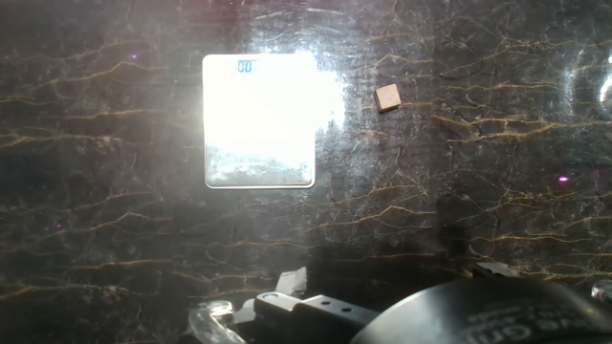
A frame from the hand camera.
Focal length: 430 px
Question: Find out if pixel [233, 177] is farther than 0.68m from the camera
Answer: No.

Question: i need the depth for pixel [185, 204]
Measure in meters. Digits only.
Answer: 0.425

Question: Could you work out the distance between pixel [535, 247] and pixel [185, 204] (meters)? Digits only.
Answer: 0.344

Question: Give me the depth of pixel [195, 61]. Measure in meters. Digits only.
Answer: 0.421

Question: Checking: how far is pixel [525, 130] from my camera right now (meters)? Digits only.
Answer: 0.421

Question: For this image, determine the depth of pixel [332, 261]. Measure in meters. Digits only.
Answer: 0.424

